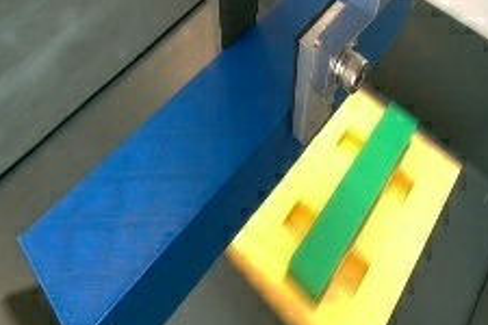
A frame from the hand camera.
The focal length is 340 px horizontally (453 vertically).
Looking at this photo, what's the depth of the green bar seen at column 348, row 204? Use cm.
35.3 cm
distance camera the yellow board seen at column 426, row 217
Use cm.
37.4 cm
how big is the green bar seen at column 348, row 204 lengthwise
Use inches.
8.0 in
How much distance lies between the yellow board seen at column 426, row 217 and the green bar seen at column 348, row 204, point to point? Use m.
0.097 m
